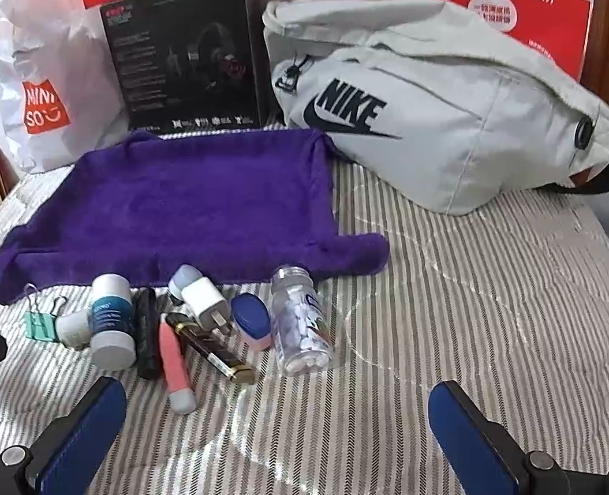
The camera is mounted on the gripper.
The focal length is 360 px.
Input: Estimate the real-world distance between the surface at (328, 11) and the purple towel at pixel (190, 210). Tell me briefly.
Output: Straight line: 10.7 inches.
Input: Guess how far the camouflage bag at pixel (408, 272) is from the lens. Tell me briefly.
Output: I can't tell, because I don't see any camouflage bag.
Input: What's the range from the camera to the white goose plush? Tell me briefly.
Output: I'd need a view that shows the white goose plush, and this one doesn't.
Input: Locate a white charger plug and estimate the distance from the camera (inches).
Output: (204, 302), 9.9 inches
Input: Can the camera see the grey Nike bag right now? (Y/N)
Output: Y
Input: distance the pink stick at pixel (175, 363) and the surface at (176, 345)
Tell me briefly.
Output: Just about 0.6 inches.
